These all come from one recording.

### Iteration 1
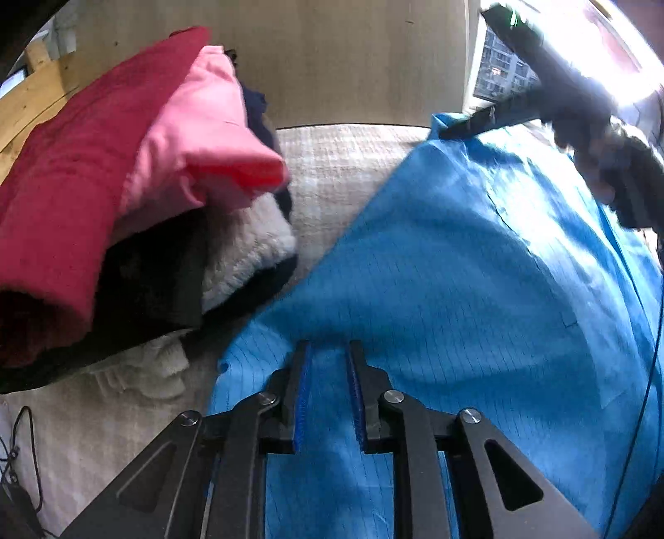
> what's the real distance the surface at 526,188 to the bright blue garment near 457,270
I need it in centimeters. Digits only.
17.3
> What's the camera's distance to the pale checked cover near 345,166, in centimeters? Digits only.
22.3
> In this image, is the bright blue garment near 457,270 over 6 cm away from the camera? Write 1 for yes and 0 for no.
1
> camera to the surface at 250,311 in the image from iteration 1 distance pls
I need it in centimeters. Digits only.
14.6
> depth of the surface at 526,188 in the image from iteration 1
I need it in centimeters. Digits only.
20.1

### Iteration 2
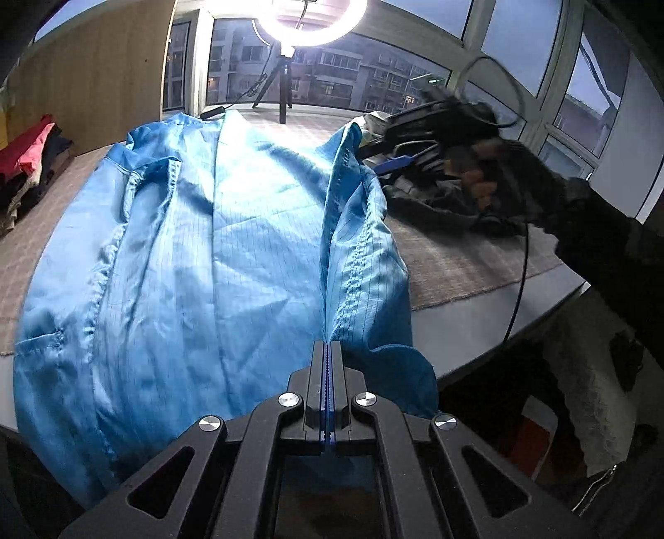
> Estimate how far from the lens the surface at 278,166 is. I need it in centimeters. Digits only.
30.7
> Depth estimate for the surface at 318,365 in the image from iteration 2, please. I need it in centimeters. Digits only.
9.9
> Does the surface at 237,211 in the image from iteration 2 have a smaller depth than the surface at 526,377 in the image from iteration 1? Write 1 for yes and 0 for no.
0
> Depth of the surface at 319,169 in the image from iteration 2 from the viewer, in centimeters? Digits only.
29.1
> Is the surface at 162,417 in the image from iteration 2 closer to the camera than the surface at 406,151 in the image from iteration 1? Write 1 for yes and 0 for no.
1
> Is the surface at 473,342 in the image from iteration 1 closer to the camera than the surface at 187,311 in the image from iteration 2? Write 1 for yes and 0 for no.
1
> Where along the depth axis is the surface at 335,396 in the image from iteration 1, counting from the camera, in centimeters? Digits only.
11.2
